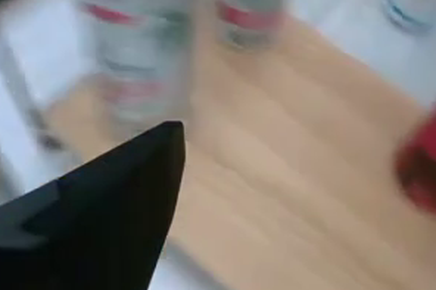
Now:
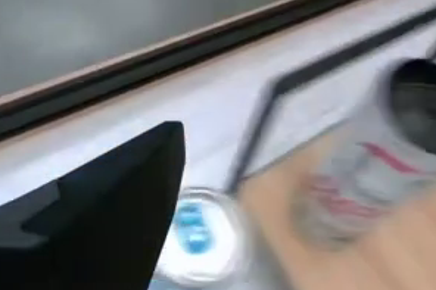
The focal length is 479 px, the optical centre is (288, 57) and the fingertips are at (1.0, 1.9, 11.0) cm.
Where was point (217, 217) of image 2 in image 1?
out of view
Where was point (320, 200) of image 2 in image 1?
[107, 99]
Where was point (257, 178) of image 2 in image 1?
[60, 105]
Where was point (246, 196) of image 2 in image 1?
[52, 124]
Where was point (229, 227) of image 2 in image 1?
out of view
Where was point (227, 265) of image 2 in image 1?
out of view
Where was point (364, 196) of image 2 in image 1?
[132, 72]
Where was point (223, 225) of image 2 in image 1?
out of view
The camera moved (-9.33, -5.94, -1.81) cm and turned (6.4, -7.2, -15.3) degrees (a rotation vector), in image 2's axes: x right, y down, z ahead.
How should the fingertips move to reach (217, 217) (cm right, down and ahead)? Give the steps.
Same point in image 1: out of view, so can't triangulate
Estimated depth ≈ 23.7 cm
Right of the camera = (x − centre x) × depth / focal length = (217 − 288) × 23.7 / 479 = -3.5 cm
Down from the camera = (y − centre y) × depth / focal length = (217 − 57) × 23.7 / 479 = 7.9 cm
Offset = (right, down, depth) − fingertips = (-3.5, 7.9, 23.7) − (1.0, 1.9, 11.0) = (-4.5, 6.0, 12.7) cm
Between the fingers? no
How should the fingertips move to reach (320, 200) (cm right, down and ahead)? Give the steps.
Same point in image 1: (107, 99)
Lens distortion: small
Corrected for the turn = (107, 99) rotated by (-6.4, 7.2, 15.3) degrees = (159, 110)
Disparity in x = 159 − 320 = -161 px
Pixels from centre = 159 − 288 = -129 px
Depth = (focal length × move right − pixels from centre × move ahead) / disparity = (479 × (-9.33) − (-129) × (-1.81)) / (-161) = (-4469.07 − 233.49) / (-161) = -4702.56 / (-161) = 29.2 cm
Right of the camera = (x − centre x) × depth / focal length = (320 − 288) × 29.2 / 479 = 2.0 cm
Down from the camera = (y − centre y) × depth / focal length = (200 − 57) × 29.2 / 479 = 8.7 cm
Offset = (right, down, depth) − fingertips = (2.0, 8.7, 29.2) − (1.0, 1.9, 11.0) = (1.0, 6.8, 18.2) cm
Between the fingers? no
